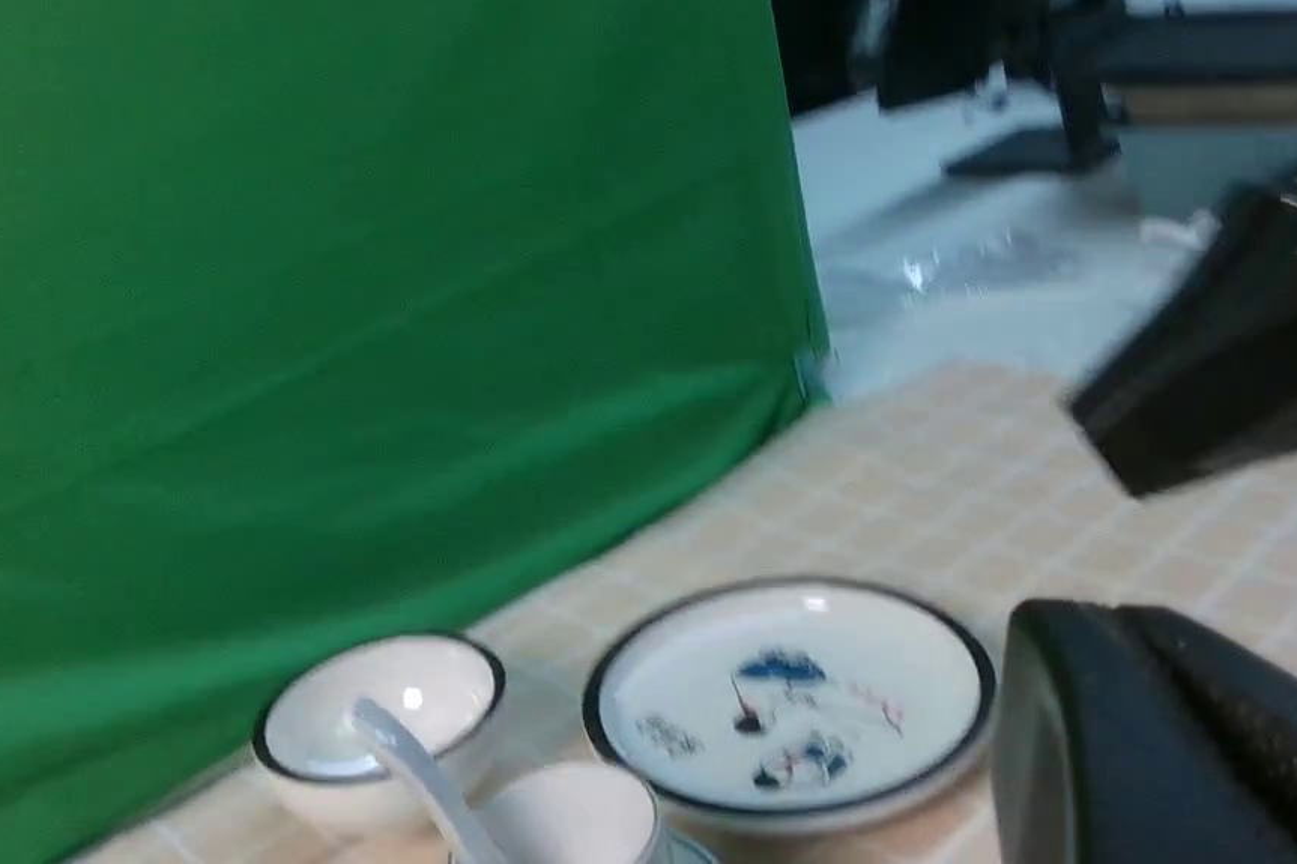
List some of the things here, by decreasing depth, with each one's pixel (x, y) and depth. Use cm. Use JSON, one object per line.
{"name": "white plate", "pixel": [785, 706], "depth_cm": 64.8}
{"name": "white bowl", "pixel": [445, 688], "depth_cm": 63.5}

